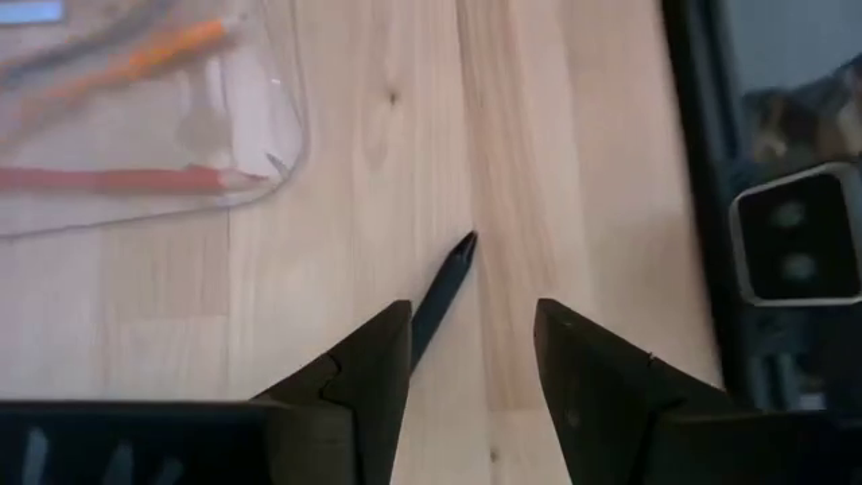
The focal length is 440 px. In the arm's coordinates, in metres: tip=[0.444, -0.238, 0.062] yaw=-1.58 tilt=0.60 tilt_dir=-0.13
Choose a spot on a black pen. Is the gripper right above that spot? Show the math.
Black pen: at (453, 271)
Where the gripper would land: (447, 334)
Error right in the picture: about 0.002 m
Error up in the picture: about 0.024 m
Picture right, in the arm's axes = (cos(yaw), sin(yaw)) = (cos(-1.58), sin(-1.58)) = (-0.009, -1.000)
Picture up, in the arm's axes = (-sin(yaw), cos(yaw)) = (1.000, -0.009)
Move = error right * picture right + error up * picture up = 0.002 * (-0.009, -1.000) + 0.024 * (1.000, -0.009) = (0.024, -0.002) m
Target = tip + move = (0.444, -0.238) + (0.024, -0.002) = (0.468, -0.240) m
Length of the move = sqrt(0.024^2 + (-0.002)^2) = 0.024 m
Lined up (within 0.02 m)? 0.024 >= 0.02, so no
